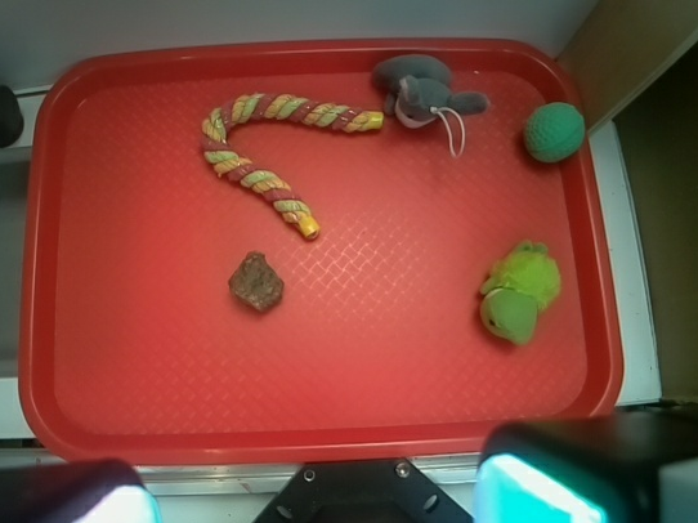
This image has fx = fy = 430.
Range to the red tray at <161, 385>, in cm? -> The depth is 28.8 cm.
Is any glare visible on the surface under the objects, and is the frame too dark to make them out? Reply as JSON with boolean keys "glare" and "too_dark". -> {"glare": true, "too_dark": false}
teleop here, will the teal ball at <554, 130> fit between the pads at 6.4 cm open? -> Yes
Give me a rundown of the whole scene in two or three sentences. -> A red tray with a textured surface holds a twisted rope-like piece in red, yellow and green, a grey plush animal with a white string loop, a teal ball, a green plush toy and a brown rock-like lump. The items are spread out, with the middle and lower left of the tray mostly empty. Dark gripper parts show along the bottom edge.
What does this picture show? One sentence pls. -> It's a view from above of a red tray with a few small toys, a colourful twisted rope-like piece and a brown lump on it, with parts of a gripper at the bottom of the frame.
